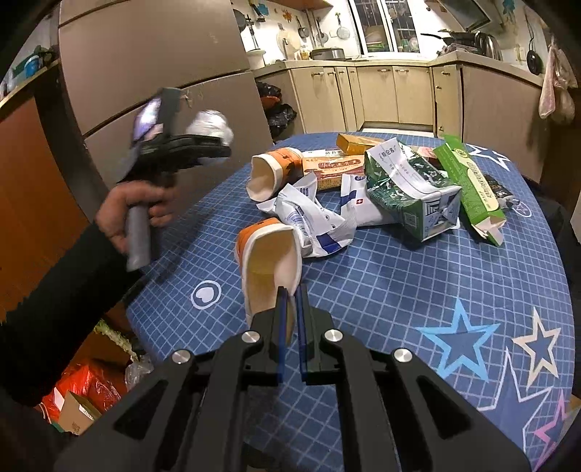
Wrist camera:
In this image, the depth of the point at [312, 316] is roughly 93 millimeters.
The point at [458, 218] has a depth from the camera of 209 millimeters.
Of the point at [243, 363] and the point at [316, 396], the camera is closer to the point at [243, 363].
